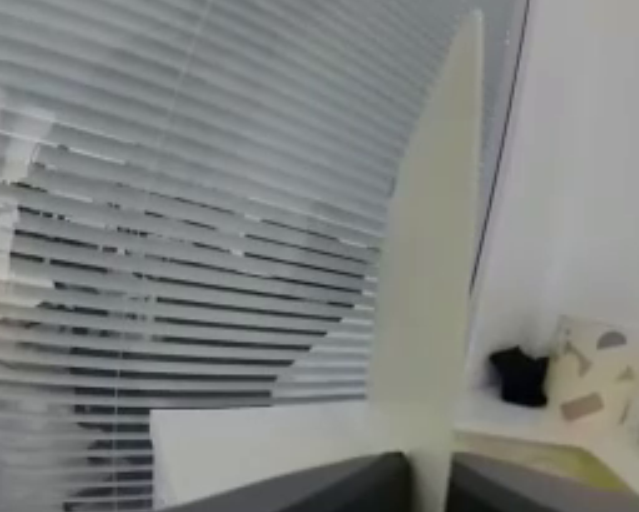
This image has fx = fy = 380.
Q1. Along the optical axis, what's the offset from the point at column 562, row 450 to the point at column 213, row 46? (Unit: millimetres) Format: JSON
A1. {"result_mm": 85}

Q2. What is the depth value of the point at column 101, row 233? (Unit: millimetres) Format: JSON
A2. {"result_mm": 398}

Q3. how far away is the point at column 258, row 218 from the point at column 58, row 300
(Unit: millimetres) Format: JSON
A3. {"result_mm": 248}

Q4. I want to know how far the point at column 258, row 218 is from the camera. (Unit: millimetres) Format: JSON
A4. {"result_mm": 480}

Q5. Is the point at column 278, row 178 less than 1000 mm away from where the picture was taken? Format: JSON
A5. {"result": true}

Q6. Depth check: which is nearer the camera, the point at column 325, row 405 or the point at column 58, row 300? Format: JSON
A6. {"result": "point at column 58, row 300"}

